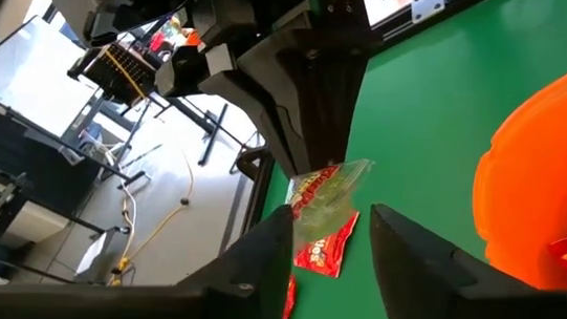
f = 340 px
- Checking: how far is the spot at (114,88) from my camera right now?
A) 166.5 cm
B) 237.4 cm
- B
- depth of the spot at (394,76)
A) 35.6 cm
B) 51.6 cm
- B
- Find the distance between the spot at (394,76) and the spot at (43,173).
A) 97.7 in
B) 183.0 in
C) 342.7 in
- B
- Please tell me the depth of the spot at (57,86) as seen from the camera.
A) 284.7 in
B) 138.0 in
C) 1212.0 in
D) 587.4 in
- B
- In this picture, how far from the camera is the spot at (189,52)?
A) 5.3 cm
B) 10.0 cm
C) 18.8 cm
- C
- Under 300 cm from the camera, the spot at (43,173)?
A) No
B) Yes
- A
